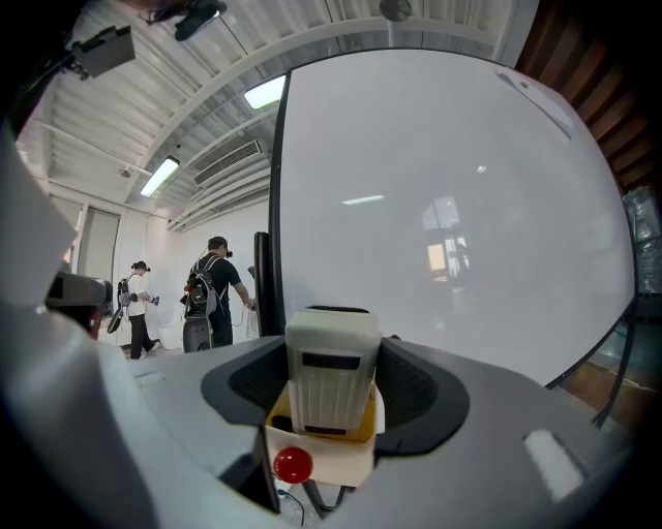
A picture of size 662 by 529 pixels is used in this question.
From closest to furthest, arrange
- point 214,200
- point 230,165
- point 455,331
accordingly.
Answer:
point 455,331, point 230,165, point 214,200

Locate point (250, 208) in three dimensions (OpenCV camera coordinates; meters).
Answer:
(-1.339, -0.881, 2.294)

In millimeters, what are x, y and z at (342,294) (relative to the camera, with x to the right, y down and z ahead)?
(12, 40, 187)

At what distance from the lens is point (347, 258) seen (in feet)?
0.622

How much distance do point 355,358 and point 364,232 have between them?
14.5 centimetres

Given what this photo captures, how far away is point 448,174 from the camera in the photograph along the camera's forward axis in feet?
0.544

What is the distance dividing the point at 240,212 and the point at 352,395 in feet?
9.496

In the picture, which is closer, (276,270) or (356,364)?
(356,364)

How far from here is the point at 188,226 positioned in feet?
8.574

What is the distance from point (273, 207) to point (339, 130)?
16.5 cm

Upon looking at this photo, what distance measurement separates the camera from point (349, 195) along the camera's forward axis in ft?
0.643

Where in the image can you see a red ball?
(292, 464)

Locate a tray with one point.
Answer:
(334, 461)

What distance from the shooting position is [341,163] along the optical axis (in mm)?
203

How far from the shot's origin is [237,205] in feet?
7.490

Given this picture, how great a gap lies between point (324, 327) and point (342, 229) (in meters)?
0.140

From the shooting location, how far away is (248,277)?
2145 millimetres

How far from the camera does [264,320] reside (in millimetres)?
198

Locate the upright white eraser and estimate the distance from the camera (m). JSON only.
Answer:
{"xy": [332, 384], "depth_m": 0.077}

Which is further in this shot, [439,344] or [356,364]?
[439,344]
